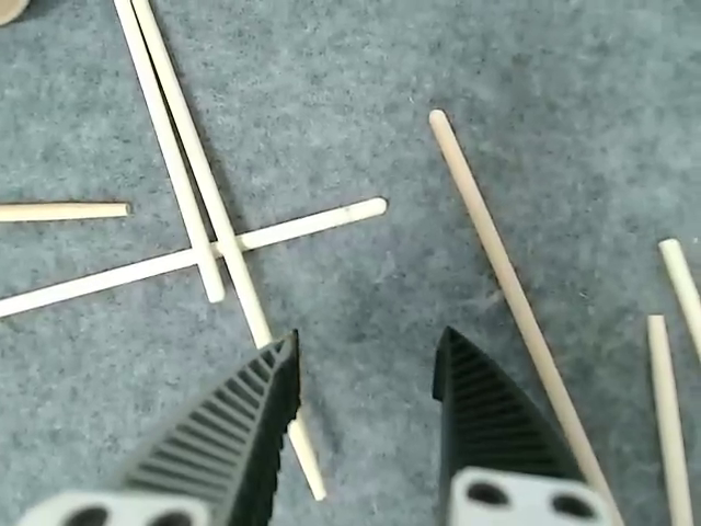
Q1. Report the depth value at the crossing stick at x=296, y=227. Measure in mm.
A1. 167mm.

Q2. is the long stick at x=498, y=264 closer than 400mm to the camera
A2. Yes.

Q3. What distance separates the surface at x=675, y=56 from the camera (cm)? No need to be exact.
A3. 17cm.

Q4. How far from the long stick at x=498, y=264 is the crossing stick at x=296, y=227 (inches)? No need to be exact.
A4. 3in.

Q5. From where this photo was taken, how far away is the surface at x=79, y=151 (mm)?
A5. 178mm.

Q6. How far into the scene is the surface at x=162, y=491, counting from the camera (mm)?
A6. 77mm.

